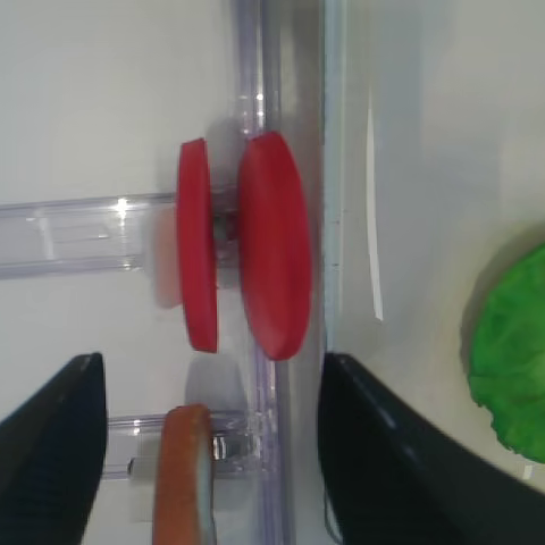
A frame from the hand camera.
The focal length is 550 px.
TCP vertical move in camera frame for the cheese located at [183, 478]: down
the cheese located at [183, 478] offset from gripper (L/R): left 1.0 centimetres
